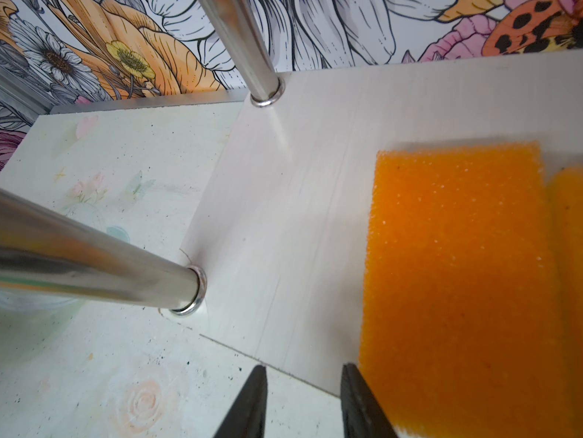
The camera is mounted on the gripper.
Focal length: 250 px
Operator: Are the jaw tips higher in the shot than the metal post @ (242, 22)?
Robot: Nope.
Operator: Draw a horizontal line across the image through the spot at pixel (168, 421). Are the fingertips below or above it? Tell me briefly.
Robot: In the image, the fingertips are above the spot at pixel (168, 421).
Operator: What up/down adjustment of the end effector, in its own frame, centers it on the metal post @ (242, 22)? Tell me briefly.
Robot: It's 12.9 centimeters up.
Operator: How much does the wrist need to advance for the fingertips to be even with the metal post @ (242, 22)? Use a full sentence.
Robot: The forward offset of the metal post @ (242, 22) from the gripper's fingertips along the gripper's pointing direction is 13.5 centimeters.
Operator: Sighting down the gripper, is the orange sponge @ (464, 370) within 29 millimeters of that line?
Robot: nope
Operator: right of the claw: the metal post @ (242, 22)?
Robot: nope
